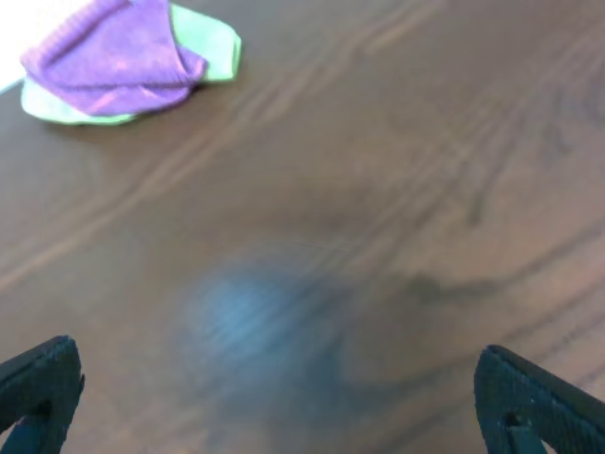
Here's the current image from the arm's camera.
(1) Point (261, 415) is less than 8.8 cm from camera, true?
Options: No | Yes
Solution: No
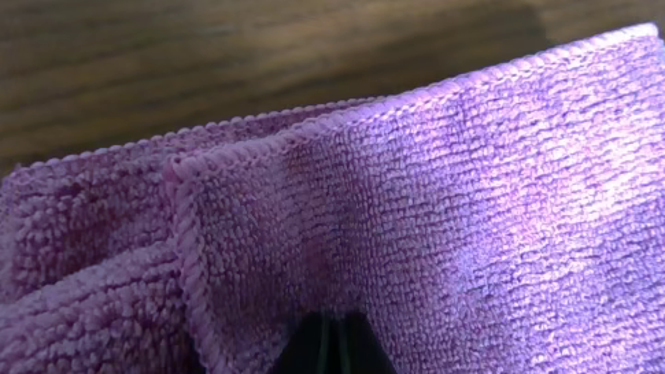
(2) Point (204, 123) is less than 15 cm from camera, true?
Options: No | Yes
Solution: Yes
